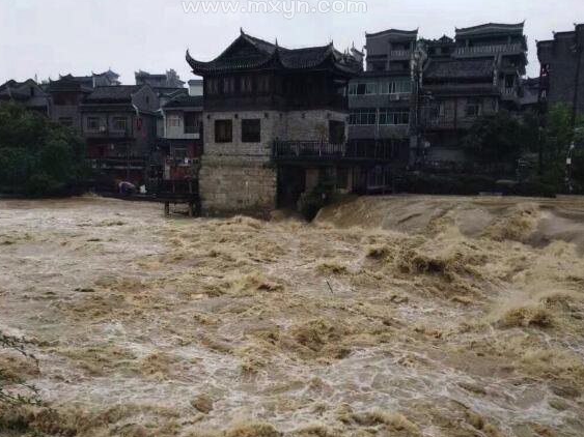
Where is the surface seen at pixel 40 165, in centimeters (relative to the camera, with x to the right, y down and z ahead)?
(-1724, -367, 3823)

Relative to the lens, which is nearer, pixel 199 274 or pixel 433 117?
pixel 199 274

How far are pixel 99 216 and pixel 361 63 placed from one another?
3244 cm

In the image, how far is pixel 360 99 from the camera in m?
44.9

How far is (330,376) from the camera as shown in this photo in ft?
34.5

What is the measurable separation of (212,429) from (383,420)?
2.65m

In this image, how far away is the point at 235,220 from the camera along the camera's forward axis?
96.4ft

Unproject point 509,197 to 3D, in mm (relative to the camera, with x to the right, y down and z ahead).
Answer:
(11925, -1164, 31331)

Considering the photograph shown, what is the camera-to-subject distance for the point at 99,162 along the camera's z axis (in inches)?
1808

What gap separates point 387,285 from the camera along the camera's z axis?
1689 cm

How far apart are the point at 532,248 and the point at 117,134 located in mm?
36429

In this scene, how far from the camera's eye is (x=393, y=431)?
8536 millimetres

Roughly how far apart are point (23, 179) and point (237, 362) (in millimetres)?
32811

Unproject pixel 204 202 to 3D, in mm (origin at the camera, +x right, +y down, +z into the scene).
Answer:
(-5100, -940, 32858)

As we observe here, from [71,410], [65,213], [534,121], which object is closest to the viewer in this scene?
[71,410]

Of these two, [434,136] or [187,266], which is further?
[434,136]

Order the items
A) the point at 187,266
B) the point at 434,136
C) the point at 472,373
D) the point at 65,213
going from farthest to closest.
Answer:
the point at 434,136
the point at 65,213
the point at 187,266
the point at 472,373

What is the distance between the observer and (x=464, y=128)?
42443mm

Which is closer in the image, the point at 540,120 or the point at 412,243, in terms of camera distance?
the point at 412,243

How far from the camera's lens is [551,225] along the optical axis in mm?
21687

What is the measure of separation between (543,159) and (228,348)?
2984cm

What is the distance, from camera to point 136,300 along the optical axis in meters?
14.7

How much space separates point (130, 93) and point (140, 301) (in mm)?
36658
